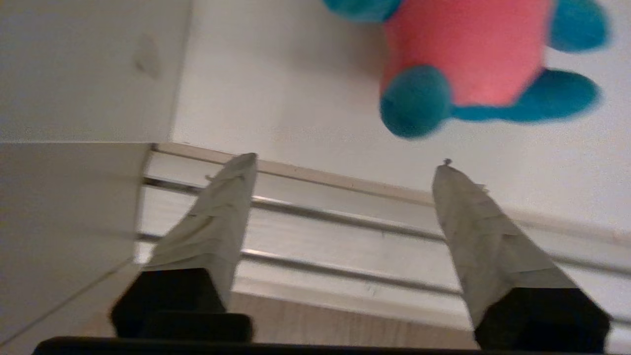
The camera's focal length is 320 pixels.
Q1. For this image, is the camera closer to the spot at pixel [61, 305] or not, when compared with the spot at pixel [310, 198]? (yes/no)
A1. Yes

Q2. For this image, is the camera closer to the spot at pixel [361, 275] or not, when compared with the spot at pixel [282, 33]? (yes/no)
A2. No

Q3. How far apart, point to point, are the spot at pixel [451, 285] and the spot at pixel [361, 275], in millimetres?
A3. 71

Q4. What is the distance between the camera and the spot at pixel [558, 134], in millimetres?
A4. 227

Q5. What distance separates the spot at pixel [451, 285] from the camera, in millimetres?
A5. 249

